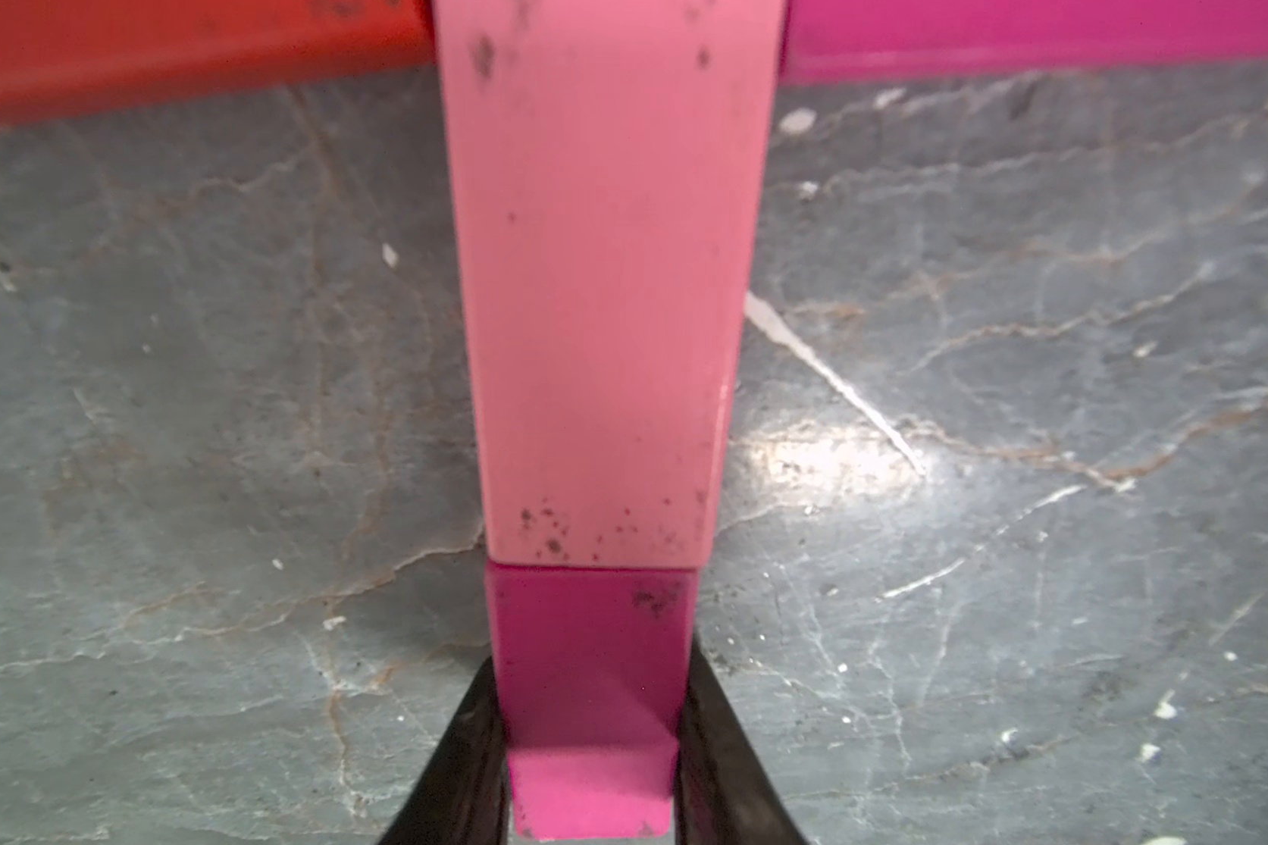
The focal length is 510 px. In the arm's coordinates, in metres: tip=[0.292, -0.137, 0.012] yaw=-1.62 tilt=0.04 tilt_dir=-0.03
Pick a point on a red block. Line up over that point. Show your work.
Red block: at (136, 35)
Going straight down, the gripper lands at: (595, 694)
Offset right in the picture ≈ -0.039 m
Offset up in the picture ≈ 0.094 m
Picture right, in the arm's axes = (cos(yaw), sin(yaw)) = (cos(-1.62), sin(-1.62)) = (-0.049, -0.999)
Picture up, in the arm's axes = (-sin(yaw), cos(yaw)) = (0.999, -0.049)
Move = offset right × picture right + offset up × picture up = -0.039 × (-0.049, -0.999) + 0.094 × (0.999, -0.049) = (0.096, 0.034) m
Goal = tip + move = (0.292, -0.137) + (0.096, 0.034) = (0.388, -0.103) m
Length of the move = √(0.096² + 0.034²) = 0.102 m
Lined up before the move (within 0.02 m)? 0.102 ≥ 0.02, so no
